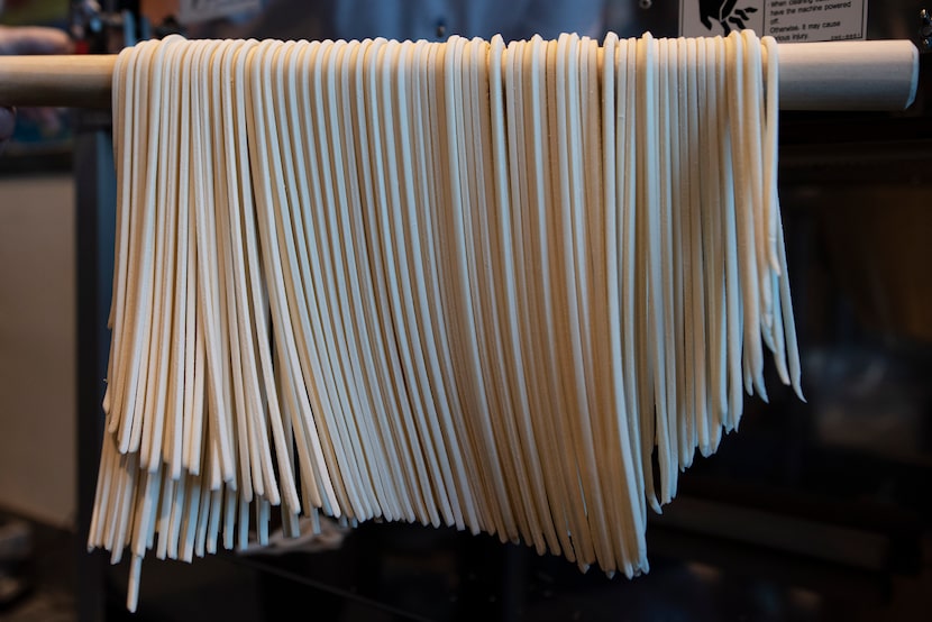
Tell me the distance from the viewpoint to the spot at 533,272. I need it in centimeters. Number only.

33.2

Quick check: how far is the spot at 647,60 from the bundle of noodles seen at 437,283? I need it in centimeters. Number only.

11.0

So is the bundle of noodles seen at 437,283 further from the camera than 10 cm, would you say? Write 1 for yes and 0 for no.

1

How much is the distance from the spot at 533,272 to the spot at 601,303? I need it in centimeters. Number only.

2.7

